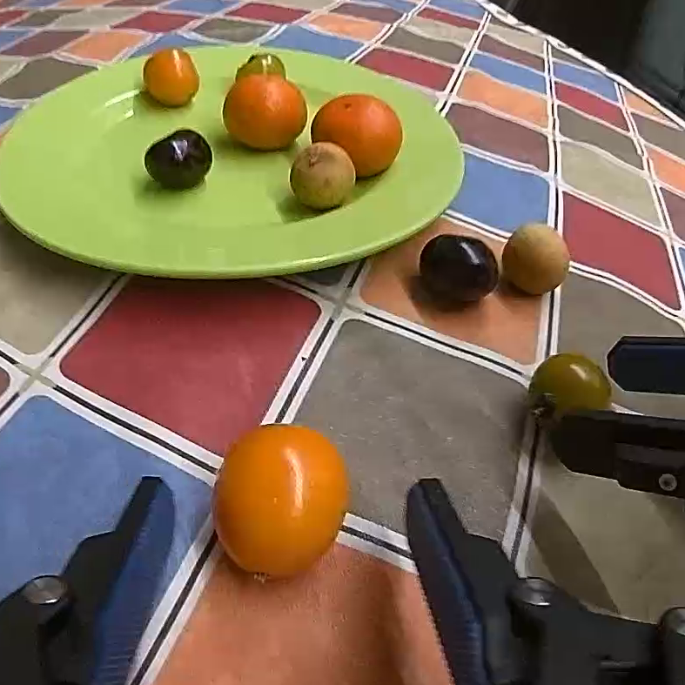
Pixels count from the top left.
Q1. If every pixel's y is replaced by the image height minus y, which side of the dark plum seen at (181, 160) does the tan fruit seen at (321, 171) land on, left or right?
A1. right

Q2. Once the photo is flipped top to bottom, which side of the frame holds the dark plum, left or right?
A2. left

